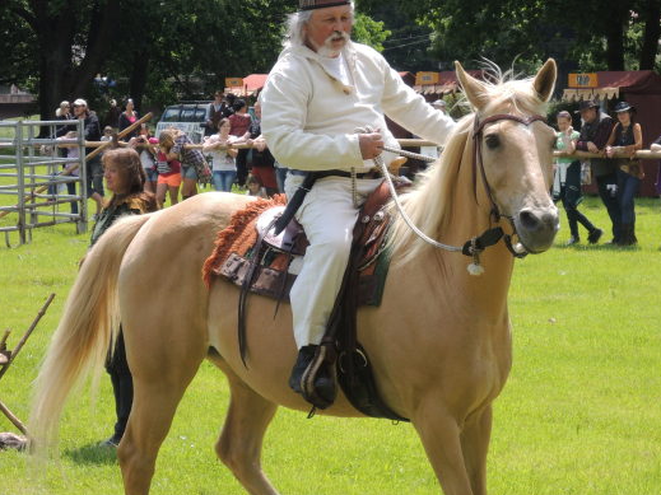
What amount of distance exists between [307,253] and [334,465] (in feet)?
7.72

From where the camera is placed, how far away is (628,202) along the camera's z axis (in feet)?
49.6

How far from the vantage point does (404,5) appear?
2990cm

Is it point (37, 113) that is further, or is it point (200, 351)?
point (37, 113)

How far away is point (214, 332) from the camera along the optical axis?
4.94 metres

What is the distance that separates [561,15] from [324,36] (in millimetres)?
23918

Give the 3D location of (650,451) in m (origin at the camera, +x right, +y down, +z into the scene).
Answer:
(2.11, 1.35, 6.29)

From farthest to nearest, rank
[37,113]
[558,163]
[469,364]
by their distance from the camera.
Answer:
[37,113] > [558,163] > [469,364]

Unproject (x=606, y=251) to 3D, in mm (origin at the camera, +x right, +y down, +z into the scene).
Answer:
(4296, 60, 14789)

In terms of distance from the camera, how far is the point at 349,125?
4506 millimetres

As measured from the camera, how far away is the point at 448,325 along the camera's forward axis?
13.1 ft

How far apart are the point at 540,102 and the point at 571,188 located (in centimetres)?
1204

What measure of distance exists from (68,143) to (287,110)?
1481 cm

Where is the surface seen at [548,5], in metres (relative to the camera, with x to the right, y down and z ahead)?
(6.26, -6.95, 27.33)

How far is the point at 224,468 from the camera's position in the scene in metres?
6.28

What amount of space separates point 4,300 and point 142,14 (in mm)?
29936

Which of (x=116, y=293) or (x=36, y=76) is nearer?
(x=116, y=293)

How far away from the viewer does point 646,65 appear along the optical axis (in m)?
28.2

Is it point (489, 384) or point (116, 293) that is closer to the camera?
point (489, 384)

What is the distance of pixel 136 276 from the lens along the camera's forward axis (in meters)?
5.13

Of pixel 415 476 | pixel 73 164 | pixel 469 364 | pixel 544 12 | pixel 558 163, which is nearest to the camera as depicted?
pixel 469 364

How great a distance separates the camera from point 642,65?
2827cm

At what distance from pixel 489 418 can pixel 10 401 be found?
478 centimetres
